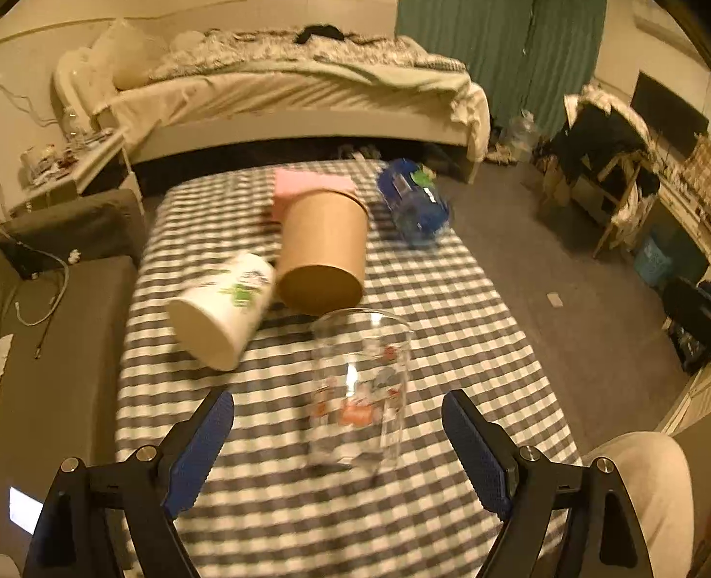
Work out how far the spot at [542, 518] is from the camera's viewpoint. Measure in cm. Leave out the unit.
4.3
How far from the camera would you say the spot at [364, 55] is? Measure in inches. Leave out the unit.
43.3
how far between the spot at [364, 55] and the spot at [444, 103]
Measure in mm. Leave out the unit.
454
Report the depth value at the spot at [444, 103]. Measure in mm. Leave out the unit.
1242
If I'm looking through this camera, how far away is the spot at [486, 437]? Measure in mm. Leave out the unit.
77
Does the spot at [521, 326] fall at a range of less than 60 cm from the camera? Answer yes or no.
No
